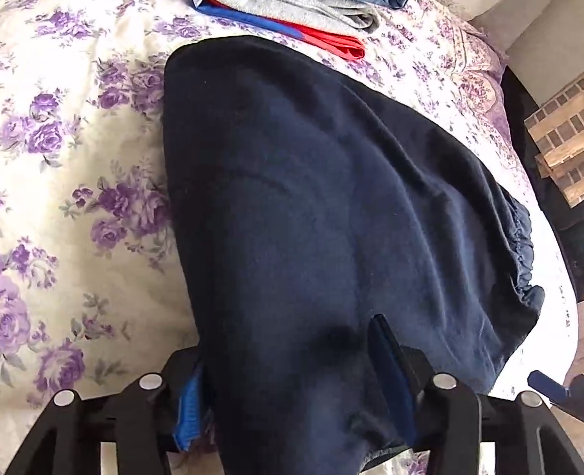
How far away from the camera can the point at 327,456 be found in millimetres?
89

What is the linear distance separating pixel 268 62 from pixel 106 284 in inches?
5.36

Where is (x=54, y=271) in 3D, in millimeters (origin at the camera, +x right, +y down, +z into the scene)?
(-97, 13, 98)

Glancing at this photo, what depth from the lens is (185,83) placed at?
0.143 m

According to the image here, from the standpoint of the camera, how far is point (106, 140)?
0.137 metres

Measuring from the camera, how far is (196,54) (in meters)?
0.151

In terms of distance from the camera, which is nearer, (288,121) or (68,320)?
(68,320)

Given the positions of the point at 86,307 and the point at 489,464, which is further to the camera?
the point at 489,464

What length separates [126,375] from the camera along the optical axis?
0.331 ft

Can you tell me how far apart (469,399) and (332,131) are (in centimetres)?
13.3

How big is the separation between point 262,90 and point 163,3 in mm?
200

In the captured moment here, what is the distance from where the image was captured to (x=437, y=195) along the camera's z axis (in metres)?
0.173

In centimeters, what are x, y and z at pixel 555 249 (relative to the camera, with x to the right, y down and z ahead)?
(68.6, 2.4, 58.8)

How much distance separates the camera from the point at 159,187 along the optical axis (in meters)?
0.145

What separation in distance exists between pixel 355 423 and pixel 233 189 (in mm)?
103

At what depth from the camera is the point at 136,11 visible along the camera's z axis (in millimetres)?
190

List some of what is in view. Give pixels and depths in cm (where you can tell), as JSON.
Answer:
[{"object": "navy pants", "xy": [326, 227], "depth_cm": 12.9}, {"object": "floral bed", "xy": [24, 177]}]

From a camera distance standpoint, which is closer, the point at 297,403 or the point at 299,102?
the point at 297,403
